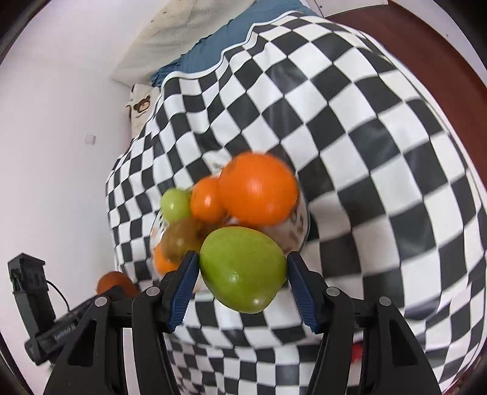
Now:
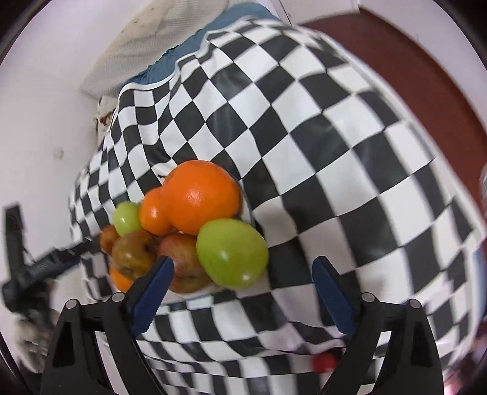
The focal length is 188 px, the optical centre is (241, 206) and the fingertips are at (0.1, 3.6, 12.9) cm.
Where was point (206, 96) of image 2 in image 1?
[261, 89]
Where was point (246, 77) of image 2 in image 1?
[301, 73]
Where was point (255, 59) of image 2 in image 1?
[309, 56]
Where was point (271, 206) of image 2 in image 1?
[326, 201]
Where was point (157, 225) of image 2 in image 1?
[211, 213]
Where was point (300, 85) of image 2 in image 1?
[356, 87]
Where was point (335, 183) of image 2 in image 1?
[386, 183]
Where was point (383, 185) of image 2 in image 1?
[427, 189]
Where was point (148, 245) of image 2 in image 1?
[201, 232]
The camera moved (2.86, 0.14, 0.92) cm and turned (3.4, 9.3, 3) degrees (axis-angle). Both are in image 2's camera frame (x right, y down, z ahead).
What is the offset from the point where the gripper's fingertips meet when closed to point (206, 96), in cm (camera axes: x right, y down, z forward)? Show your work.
In image 1: (261, 89)
Lens distortion: too large to triangulate
Depth ≈ 20.8 cm
Right of the camera ≈ -4.5 cm
Down from the camera ≈ -14.0 cm
Offset = (right, down, depth) − fingertips = (-4.5, -14.0, 20.8) − (0.1, 3.6, 12.9) = (-4.6, -17.6, 7.9) cm
Would closing now pinch that exact spot? no
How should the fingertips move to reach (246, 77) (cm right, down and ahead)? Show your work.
In image 1: (301, 73)
Lens distortion: too large to triangulate
Depth ≈ 18.4 cm
Right of the camera ≈ 0.5 cm
Down from the camera ≈ -15.3 cm
Offset = (right, down, depth) − fingertips = (0.5, -15.3, 18.4) − (0.1, 3.6, 12.9) = (0.4, -18.9, 5.5) cm
Would closing now pinch that exact spot? no
